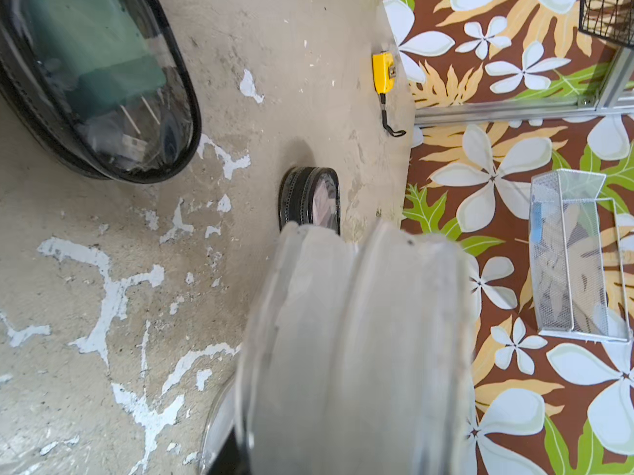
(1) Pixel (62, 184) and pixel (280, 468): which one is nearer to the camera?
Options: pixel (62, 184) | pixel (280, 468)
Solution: pixel (280, 468)
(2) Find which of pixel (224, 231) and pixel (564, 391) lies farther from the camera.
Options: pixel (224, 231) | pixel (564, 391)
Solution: pixel (564, 391)
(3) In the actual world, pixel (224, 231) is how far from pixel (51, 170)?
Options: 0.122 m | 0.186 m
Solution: 0.122 m
